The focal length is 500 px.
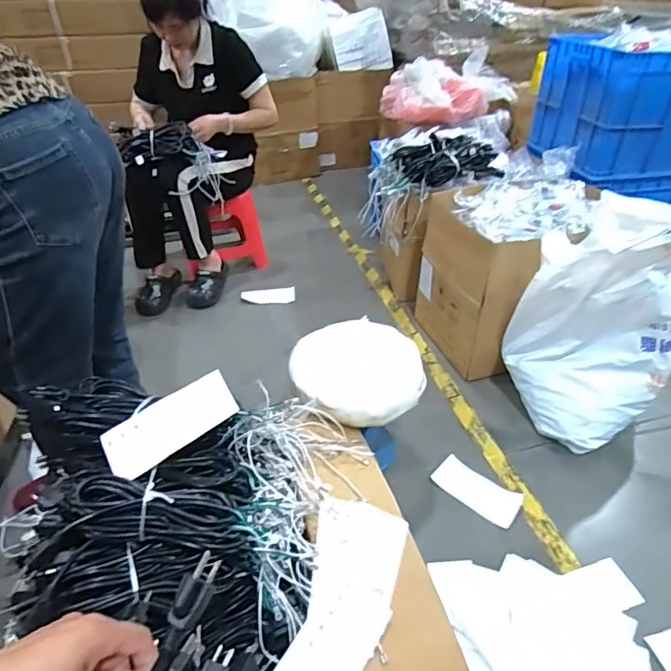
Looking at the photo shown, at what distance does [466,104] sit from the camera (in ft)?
7.54

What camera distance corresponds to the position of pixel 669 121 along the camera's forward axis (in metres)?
1.64

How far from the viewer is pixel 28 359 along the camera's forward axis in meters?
0.87

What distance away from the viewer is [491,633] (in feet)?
2.91

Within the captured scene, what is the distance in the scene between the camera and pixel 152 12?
57.88 inches

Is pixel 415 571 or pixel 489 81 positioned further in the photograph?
pixel 489 81

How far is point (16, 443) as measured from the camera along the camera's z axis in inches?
51.78

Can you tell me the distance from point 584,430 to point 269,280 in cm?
120.6

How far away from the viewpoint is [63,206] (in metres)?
0.72

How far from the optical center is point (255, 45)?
2408 millimetres

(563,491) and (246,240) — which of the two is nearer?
(563,491)

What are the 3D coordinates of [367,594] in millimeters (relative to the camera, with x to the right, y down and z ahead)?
(45, 358, 695)

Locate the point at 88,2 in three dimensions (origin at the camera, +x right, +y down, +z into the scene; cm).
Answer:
(-92.1, -124.6, 185.4)

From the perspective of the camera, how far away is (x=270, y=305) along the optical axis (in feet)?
5.97

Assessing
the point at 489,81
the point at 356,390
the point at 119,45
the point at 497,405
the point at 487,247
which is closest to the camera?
the point at 356,390

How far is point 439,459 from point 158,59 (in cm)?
161.2

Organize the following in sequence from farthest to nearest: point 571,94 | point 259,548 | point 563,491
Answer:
1. point 571,94
2. point 563,491
3. point 259,548

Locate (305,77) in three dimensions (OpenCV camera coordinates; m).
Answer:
(-0.156, -1.366, 2.622)

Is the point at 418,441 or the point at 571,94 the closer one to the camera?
the point at 418,441

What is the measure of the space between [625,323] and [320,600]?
92.8cm

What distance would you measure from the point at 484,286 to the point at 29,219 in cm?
100.6

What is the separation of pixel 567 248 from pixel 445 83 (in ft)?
5.17

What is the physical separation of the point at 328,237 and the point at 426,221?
2.445 feet
